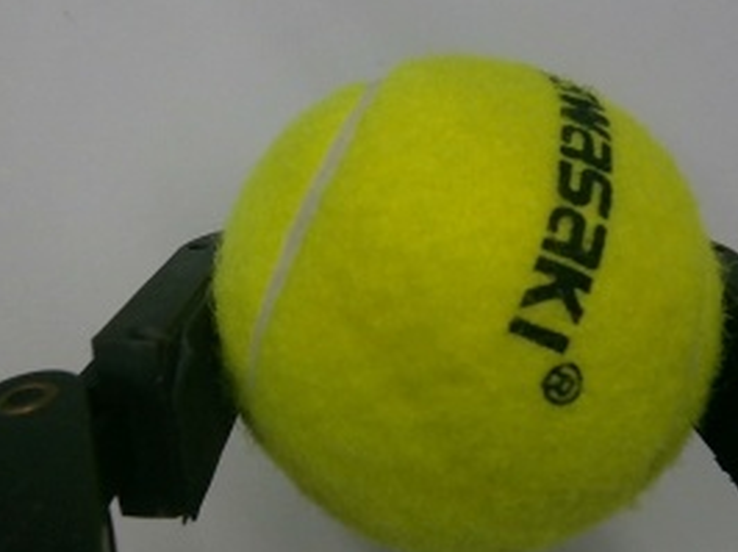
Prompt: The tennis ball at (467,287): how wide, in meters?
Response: 0.059 m

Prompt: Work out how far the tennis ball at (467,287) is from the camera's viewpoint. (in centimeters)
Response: 5.9 cm

